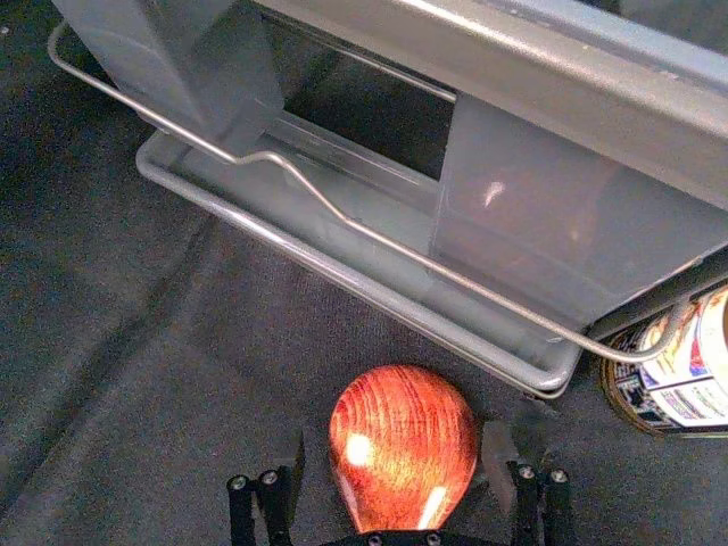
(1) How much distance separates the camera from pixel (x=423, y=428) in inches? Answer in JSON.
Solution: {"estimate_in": 7}
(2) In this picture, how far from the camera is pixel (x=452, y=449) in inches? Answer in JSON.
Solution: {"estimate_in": 7}
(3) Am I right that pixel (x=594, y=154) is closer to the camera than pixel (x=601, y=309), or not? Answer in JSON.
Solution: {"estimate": true}
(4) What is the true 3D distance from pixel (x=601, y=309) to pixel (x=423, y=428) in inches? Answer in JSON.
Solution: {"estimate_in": 3}
